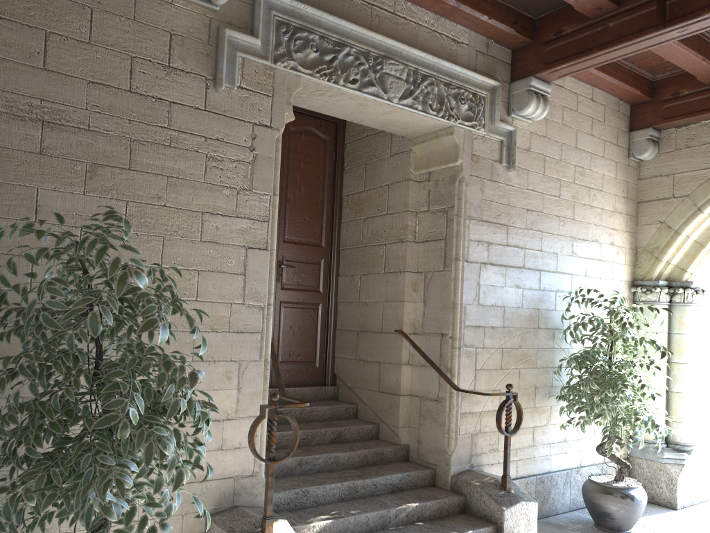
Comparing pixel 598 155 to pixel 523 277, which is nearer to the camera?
pixel 523 277

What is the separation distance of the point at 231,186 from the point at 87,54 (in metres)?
0.80

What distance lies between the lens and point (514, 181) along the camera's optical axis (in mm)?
4117

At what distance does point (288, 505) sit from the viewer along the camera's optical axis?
321cm

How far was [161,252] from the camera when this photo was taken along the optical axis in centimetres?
270

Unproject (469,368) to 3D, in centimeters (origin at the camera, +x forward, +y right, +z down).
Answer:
(385, 72, 46)

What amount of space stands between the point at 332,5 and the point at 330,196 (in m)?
1.63

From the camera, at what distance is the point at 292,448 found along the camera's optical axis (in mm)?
2701

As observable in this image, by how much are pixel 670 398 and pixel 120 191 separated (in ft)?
14.2

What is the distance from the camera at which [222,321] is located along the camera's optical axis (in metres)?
2.87

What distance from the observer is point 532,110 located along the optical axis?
13.1 ft

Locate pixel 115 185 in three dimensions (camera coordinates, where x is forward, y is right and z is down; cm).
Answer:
(258, -101, -46)

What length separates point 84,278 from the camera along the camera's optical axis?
6.03ft

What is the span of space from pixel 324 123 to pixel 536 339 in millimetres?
2217

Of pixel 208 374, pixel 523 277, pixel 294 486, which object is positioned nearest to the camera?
pixel 208 374

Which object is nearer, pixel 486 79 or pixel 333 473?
pixel 333 473

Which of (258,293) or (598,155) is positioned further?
(598,155)

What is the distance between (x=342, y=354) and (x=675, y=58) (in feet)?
10.0

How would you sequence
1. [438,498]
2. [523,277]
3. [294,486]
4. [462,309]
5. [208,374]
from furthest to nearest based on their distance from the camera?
[523,277]
[462,309]
[438,498]
[294,486]
[208,374]

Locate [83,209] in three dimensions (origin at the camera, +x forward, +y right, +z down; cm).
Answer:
(251, -111, -35)

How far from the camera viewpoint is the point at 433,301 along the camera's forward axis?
3.96m

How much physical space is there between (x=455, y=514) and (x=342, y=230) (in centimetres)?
219

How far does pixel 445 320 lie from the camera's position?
12.7ft
